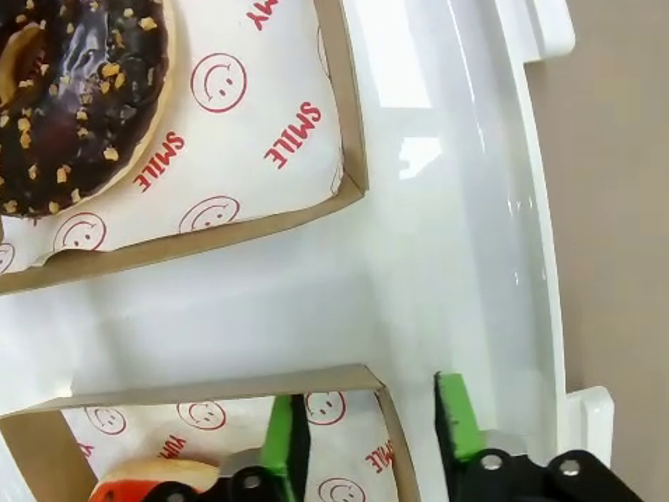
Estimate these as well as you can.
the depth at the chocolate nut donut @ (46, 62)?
11.3 centimeters

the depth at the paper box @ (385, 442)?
16.0 centimeters

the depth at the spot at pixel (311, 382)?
14.8 centimeters

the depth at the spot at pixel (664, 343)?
15.5 centimeters

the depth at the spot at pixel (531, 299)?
14.3 centimeters

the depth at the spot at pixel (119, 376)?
17.0 centimeters

